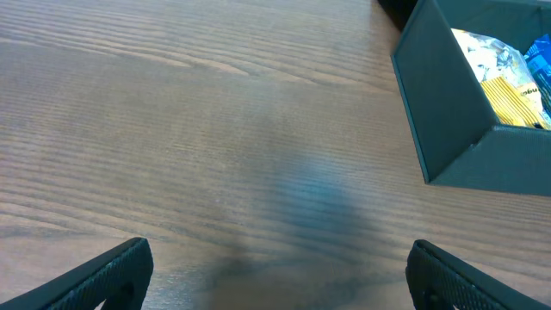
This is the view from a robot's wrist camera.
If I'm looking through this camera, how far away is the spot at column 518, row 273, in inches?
8.0 in
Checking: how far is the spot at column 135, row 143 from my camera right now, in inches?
9.2 in
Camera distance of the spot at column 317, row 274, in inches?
7.5 in
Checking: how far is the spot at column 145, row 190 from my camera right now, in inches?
8.3 in
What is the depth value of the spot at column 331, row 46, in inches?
13.3 in
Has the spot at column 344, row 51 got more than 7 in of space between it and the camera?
yes
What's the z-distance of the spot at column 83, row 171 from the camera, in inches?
8.5 in
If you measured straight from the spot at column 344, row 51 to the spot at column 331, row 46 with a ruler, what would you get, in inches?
0.7 in
